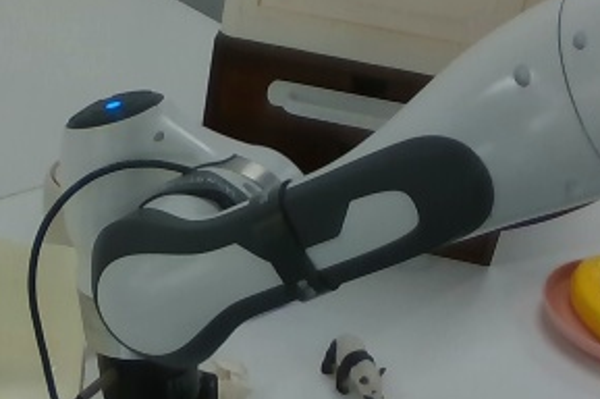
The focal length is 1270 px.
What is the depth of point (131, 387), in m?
0.911
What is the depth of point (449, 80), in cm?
66.3
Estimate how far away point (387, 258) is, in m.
0.670
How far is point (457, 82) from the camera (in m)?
0.656
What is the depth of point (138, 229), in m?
0.741
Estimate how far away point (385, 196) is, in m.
0.654
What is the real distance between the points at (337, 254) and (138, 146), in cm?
19.1
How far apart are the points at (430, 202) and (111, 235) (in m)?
0.197
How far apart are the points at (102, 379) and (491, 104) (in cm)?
39.1
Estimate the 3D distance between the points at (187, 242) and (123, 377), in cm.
21.6
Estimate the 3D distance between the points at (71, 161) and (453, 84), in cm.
27.4
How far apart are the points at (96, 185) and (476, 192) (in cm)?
27.5
